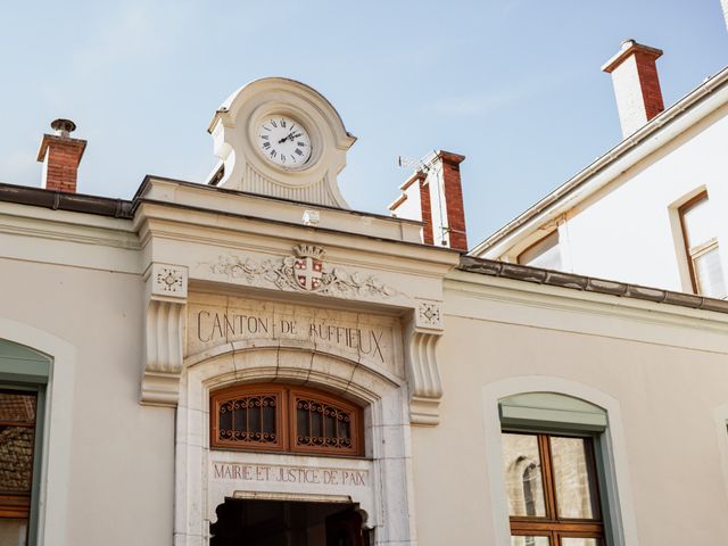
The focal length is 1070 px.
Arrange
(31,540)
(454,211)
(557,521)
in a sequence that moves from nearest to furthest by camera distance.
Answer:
(31,540) → (557,521) → (454,211)

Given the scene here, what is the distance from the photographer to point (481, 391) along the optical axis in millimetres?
11406

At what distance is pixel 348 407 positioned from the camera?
10.8 meters

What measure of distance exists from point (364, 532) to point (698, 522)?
4044 mm

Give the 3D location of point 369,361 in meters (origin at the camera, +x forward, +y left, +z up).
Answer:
(10.80, -0.05, -0.89)

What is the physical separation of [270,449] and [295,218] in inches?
90.5

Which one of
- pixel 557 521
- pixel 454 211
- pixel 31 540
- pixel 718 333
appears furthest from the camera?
pixel 454 211

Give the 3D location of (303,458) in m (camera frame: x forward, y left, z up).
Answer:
(10.21, 0.58, -1.78)

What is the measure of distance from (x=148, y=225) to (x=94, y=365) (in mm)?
1351

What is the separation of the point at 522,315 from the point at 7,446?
5.75m

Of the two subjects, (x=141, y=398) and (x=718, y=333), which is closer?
(x=141, y=398)

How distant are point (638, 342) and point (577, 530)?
2.50 meters

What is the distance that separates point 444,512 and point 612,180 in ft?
28.5

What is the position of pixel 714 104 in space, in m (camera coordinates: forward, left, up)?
(15.39, -5.05, 2.43)

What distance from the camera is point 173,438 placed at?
954 cm

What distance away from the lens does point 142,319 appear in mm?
9805

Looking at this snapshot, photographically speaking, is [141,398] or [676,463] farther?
[676,463]

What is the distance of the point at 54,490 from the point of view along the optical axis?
887cm

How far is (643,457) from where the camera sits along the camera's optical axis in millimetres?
12102

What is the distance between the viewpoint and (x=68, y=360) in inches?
369

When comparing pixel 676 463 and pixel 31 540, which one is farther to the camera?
pixel 676 463

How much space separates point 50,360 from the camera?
367 inches

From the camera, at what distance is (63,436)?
9086mm
